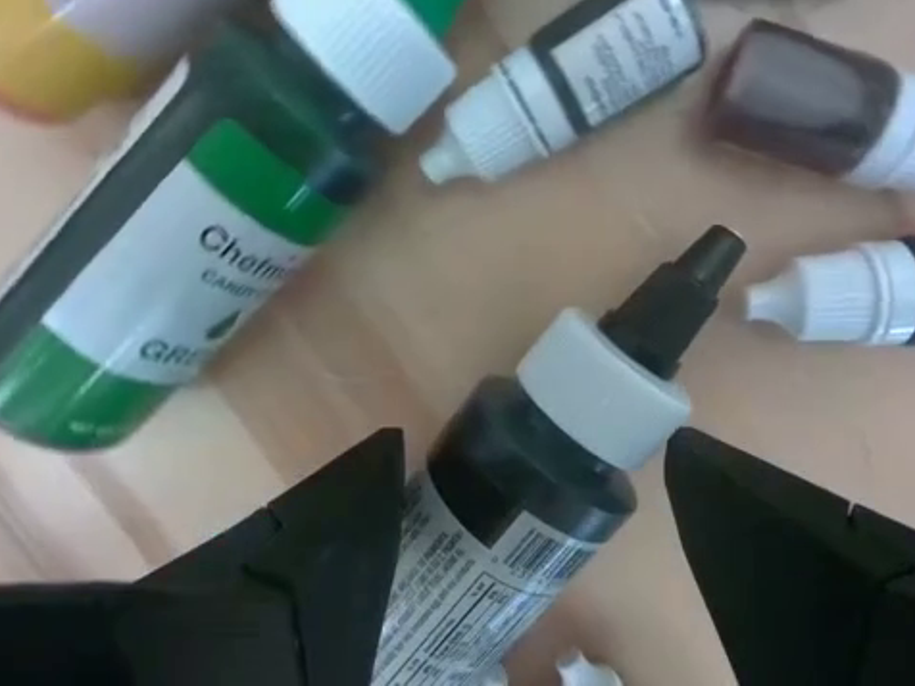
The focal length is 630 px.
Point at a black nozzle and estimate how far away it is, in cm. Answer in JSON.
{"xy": [652, 327], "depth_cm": 9.8}
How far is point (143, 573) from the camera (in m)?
0.149
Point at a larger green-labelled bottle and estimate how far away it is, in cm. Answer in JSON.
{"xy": [233, 177], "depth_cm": 9.0}
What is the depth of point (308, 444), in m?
0.135
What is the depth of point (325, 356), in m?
0.130
